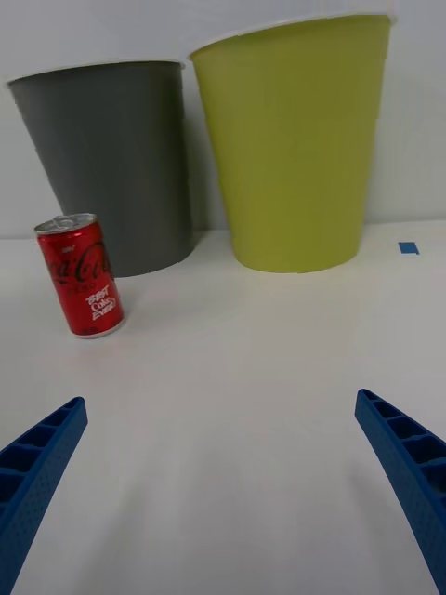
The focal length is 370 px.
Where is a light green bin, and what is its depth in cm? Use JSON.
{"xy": [292, 142], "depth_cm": 33.9}
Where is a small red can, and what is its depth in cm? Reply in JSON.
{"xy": [81, 276], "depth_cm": 30.8}
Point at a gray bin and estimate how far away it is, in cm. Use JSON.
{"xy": [113, 165], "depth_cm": 39.4}
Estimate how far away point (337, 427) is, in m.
0.215
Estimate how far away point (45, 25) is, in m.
0.504
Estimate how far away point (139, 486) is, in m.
0.196
